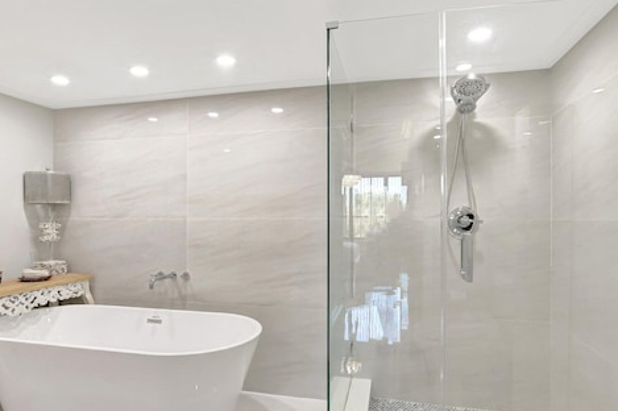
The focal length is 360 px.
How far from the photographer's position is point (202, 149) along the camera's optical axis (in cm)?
295

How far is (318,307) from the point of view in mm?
2664

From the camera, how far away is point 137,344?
2709 millimetres

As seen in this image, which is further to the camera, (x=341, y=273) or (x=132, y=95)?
(x=132, y=95)

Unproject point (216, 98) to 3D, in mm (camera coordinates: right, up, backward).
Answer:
(-740, 849, -2949)

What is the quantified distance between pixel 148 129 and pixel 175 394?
2.14 metres

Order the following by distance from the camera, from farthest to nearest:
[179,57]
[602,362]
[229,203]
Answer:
1. [229,203]
2. [179,57]
3. [602,362]

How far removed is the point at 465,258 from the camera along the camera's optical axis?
1899mm

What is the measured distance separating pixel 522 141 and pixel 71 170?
3473 mm

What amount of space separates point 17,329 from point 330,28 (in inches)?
115

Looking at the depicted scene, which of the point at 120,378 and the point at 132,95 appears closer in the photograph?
the point at 120,378

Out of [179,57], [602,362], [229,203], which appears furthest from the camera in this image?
[229,203]

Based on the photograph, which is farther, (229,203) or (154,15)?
(229,203)

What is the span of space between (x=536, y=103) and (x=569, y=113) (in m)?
0.16

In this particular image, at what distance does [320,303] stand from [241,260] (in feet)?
2.31

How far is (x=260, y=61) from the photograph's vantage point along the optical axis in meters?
2.36

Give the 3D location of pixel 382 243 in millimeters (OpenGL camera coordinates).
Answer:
(390, -204, -1915)

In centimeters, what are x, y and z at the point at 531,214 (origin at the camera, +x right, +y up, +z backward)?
(119, -5, -195)

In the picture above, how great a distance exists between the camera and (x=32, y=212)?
3.10 meters

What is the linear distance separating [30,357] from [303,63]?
235 cm

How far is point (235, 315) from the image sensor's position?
8.39ft

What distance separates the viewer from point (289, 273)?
8.92 ft

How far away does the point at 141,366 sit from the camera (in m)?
1.80
